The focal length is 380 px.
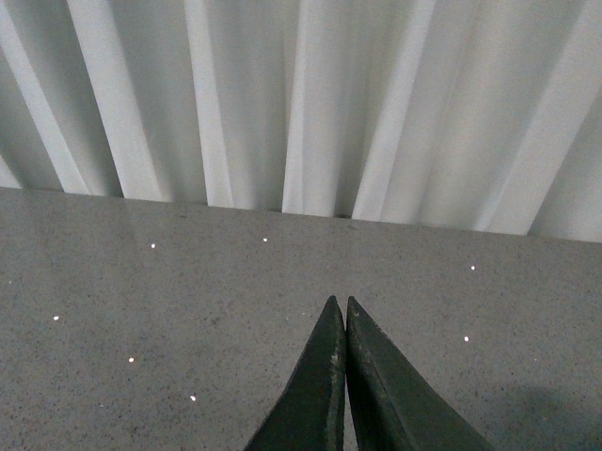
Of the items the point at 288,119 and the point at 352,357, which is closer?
the point at 352,357

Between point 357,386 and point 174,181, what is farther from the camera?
point 174,181

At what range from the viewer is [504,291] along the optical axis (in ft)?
1.633

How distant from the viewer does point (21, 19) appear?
48.9 cm

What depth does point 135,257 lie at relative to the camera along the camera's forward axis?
1.775 feet

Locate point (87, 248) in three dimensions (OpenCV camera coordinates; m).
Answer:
(-0.318, 0.026, 0.555)

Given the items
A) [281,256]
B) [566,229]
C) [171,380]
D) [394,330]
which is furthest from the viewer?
[566,229]

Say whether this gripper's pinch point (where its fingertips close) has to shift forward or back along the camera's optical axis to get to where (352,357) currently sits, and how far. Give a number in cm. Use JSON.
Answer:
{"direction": "back", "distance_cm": 2.0}

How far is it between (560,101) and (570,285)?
0.246 m

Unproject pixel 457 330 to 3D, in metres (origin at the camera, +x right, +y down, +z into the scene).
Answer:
(0.186, 0.117, 0.443)

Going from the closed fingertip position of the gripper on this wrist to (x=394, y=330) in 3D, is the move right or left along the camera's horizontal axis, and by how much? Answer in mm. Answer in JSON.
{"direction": "right", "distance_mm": 101}

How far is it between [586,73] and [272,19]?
0.388 m

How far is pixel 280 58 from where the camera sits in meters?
0.515

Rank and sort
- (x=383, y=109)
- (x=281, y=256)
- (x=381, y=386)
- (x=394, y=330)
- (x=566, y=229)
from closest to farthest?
(x=381, y=386), (x=394, y=330), (x=383, y=109), (x=281, y=256), (x=566, y=229)

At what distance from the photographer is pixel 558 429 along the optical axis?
13.62 inches

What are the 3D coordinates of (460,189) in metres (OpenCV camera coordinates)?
(0.248, -0.065, 0.581)

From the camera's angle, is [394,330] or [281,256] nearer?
[394,330]

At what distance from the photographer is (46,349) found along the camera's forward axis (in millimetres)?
403

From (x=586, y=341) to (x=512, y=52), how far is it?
35.3 cm

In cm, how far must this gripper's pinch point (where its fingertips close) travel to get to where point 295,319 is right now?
36.0

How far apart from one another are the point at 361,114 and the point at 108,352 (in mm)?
445

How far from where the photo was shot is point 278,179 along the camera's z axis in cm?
63.6

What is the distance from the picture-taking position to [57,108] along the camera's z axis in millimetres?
567

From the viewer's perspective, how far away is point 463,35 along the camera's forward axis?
0.444 m

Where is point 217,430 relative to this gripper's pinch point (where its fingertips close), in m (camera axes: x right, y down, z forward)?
(-0.084, 0.160, 0.237)

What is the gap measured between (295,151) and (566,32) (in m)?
0.354

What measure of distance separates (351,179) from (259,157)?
0.503 ft
